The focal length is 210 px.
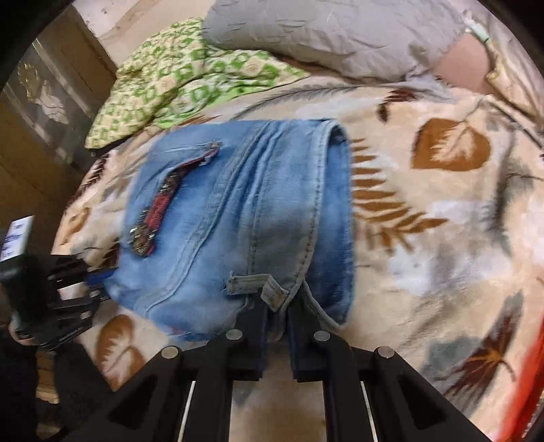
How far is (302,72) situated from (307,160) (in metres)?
0.34

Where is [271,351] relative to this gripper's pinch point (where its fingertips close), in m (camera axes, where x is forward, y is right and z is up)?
(0.008, -0.004, -0.046)

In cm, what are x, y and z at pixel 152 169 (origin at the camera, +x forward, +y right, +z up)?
(17.4, -12.3, 6.9)

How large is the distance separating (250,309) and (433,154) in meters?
0.25

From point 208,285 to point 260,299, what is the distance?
41 millimetres

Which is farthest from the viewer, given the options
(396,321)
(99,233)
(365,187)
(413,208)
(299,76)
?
(299,76)

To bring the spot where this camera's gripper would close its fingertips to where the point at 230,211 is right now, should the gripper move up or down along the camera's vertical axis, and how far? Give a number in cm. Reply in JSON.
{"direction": "up", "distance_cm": 5.5}

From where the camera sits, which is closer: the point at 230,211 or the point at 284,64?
the point at 230,211

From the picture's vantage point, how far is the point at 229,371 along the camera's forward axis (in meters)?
0.06

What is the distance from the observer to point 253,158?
0.14 meters

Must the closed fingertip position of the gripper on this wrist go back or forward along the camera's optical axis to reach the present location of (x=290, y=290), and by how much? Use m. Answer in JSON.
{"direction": "back", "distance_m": 0.026}

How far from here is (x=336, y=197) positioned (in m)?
0.14

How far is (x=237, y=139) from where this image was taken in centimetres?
15.8

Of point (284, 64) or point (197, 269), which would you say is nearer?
point (197, 269)

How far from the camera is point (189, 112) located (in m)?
0.35

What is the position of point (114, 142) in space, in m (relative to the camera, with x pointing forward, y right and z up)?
(0.428, -0.473, 0.283)

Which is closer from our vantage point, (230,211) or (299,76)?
(230,211)

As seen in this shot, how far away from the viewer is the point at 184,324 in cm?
11.9

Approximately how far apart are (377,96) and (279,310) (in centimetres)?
32.8

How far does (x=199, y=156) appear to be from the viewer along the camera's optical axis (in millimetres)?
159

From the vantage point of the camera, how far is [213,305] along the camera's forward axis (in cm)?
11.8

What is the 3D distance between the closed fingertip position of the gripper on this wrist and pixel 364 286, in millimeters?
67

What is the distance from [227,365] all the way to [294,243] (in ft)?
0.24

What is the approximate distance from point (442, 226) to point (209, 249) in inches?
7.38

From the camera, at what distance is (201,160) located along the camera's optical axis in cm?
15.8

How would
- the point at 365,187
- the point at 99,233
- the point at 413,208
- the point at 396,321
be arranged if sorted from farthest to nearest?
the point at 99,233
the point at 365,187
the point at 413,208
the point at 396,321

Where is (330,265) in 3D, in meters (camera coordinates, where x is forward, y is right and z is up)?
(0.129, 0.035, -0.017)
